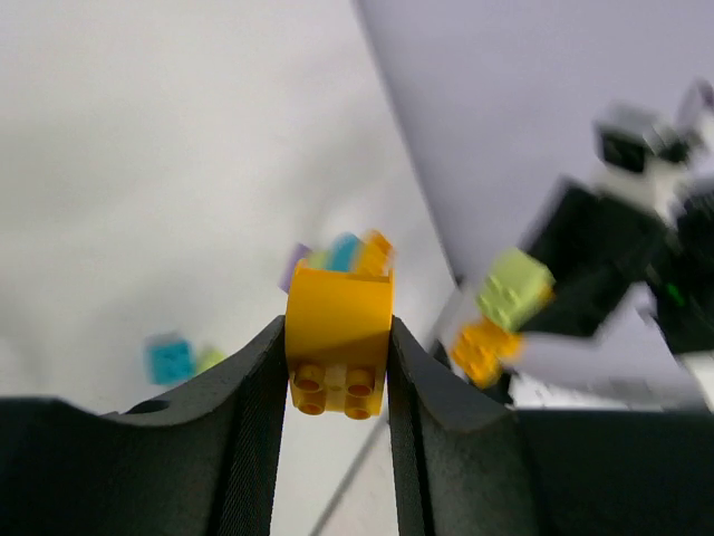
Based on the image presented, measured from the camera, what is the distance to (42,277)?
1.022 ft

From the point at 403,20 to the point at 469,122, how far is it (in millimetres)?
193

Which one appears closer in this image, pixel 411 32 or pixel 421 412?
pixel 421 412

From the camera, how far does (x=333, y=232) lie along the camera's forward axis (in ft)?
1.874

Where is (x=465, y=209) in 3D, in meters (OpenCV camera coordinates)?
(0.206, -0.115, 0.818)

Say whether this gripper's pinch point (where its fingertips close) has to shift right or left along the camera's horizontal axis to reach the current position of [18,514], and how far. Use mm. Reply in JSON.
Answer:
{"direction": "left", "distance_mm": 19}

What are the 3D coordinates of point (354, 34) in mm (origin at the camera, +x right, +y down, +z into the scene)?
(-2, -358, 656)

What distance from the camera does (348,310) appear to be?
12.8cm

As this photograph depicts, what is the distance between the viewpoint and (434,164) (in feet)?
2.627

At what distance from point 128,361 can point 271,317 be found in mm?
157

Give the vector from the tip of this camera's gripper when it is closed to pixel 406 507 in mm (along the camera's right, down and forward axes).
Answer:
(16, 29, -64)

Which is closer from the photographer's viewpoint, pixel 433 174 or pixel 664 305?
pixel 664 305

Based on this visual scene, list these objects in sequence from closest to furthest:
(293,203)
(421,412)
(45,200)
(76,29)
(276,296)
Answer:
(421,412) → (45,200) → (76,29) → (276,296) → (293,203)

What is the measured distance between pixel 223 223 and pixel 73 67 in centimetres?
17.5

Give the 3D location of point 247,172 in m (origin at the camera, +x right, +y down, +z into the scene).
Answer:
(-0.117, -0.106, 0.469)

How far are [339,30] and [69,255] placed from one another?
0.488 m

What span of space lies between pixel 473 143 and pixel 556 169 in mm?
140

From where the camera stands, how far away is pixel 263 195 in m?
0.485

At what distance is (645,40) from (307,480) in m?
0.695

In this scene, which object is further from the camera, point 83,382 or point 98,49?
point 98,49

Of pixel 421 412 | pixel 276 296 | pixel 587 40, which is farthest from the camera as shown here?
pixel 587 40

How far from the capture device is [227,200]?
1.459 feet

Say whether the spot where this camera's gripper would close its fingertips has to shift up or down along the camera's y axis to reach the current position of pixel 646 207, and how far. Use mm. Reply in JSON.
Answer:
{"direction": "up", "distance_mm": 62}

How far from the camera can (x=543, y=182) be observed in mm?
722

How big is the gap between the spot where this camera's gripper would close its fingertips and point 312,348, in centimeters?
2.2

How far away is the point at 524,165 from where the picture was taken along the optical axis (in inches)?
28.45

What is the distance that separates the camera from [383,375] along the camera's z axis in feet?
0.435
